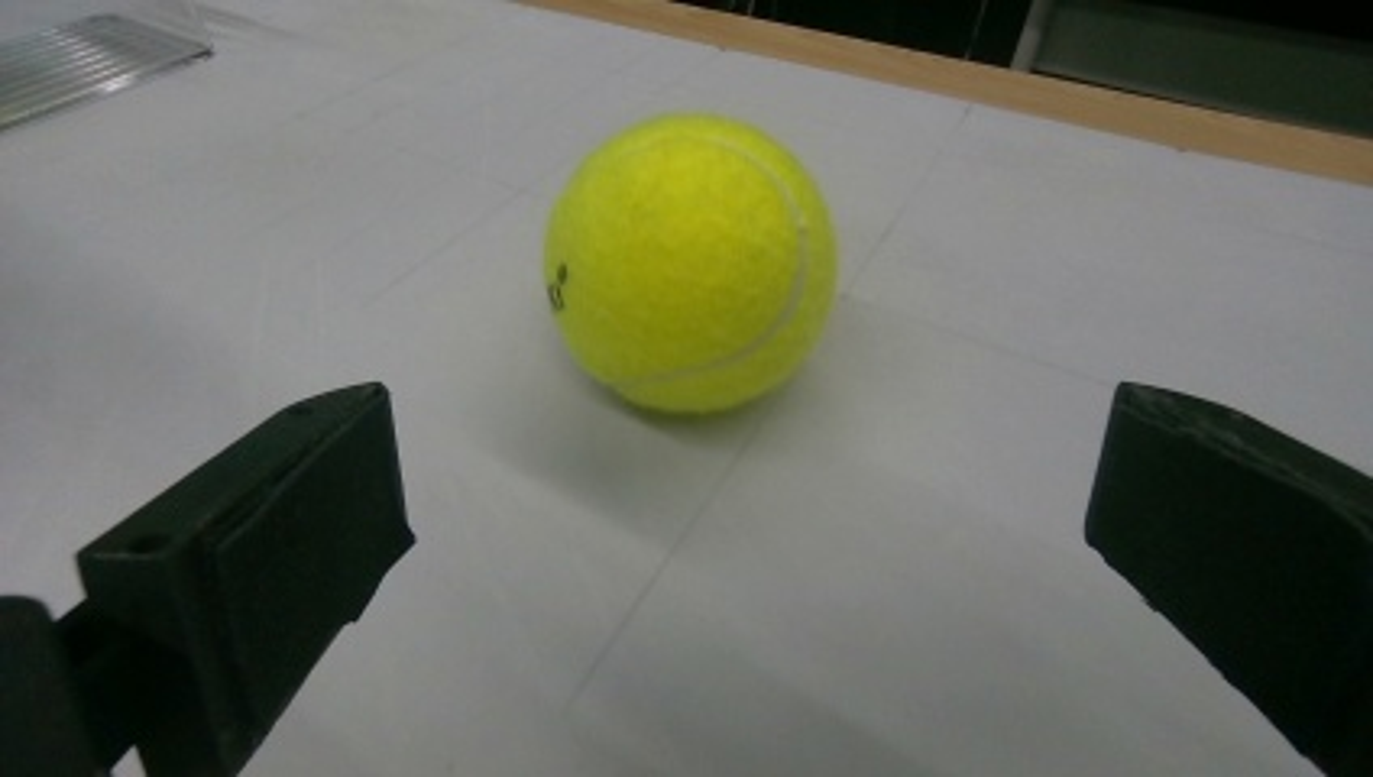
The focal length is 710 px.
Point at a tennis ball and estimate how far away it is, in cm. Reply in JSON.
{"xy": [688, 241], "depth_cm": 13.1}
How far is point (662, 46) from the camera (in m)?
0.339
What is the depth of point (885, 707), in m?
0.127
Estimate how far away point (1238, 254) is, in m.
0.225
